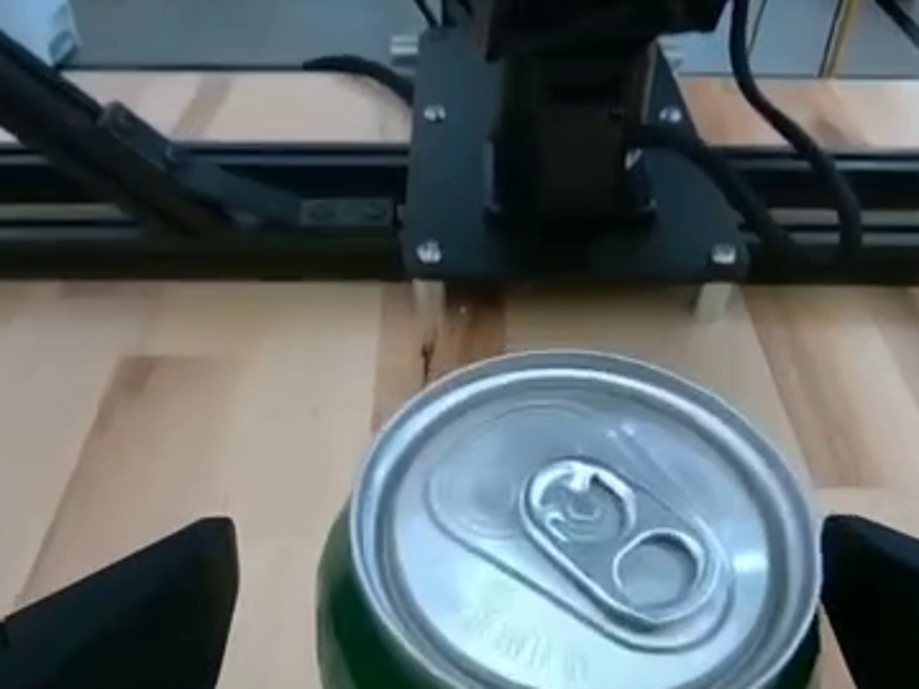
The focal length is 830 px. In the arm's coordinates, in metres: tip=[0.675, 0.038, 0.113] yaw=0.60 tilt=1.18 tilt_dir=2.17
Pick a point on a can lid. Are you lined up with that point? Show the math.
Can lid: pixel (587, 544)
Where the gripper would land if it went straight down: (538, 546)
Gap right in the picture ≈ 0.004 m
Gap up in the picture ≈ -0.007 m
Picture right, in the arm's axes = (cos(yaw), sin(yaw)) = (cos(0.60), sin(0.60)) = (0.825, 0.565)
Picture up, in the arm's axes = (-sin(yaw), cos(yaw)) = (-0.565, 0.825)
Move = gap right · picture right + gap up · picture up = 0.004 · (0.825, 0.565) + (-0.007) · (-0.565, 0.825) = (0.007, -0.004) m
Target = tip + move = (0.675, 0.038) + (0.007, -0.004) = (0.682, 0.034) m
Length of the move = √(0.007² + (-0.004)²) = 0.008 m
Lined up (within 0.02 m)? 0.008 < 0.02, so yes
